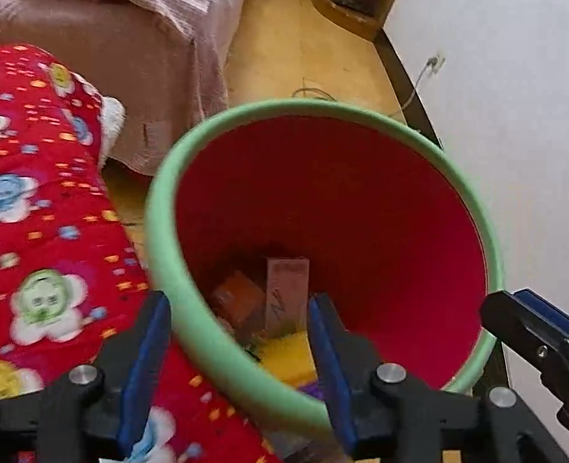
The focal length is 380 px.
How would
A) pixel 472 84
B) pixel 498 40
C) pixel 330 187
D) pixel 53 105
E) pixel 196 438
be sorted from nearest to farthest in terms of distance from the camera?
pixel 196 438 < pixel 53 105 < pixel 330 187 < pixel 498 40 < pixel 472 84

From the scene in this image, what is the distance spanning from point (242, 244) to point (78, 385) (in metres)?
0.323

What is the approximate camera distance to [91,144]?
357 mm

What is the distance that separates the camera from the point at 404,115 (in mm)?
1652

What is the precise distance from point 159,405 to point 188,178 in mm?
132

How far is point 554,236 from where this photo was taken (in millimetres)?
782

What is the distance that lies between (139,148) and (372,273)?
565mm

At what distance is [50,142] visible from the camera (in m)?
0.208

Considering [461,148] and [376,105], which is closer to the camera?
[461,148]

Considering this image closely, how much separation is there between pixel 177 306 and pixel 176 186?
2.80 inches

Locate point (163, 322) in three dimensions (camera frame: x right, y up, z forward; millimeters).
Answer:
(-34, -26, 104)

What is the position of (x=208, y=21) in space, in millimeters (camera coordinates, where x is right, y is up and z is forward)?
(-136, 392, 632)

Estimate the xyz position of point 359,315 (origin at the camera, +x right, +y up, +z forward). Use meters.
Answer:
(0.081, -0.090, 0.402)

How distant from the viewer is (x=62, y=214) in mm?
180

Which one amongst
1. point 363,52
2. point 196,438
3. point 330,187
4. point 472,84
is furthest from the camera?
point 363,52

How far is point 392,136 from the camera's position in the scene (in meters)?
0.304

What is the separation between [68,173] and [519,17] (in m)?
1.349

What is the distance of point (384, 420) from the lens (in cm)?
7.3

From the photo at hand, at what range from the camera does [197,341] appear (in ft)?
0.515

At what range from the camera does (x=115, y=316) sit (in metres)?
0.159

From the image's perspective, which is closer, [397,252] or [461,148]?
[397,252]

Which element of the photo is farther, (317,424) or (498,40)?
(498,40)

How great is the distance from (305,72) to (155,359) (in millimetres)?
1677
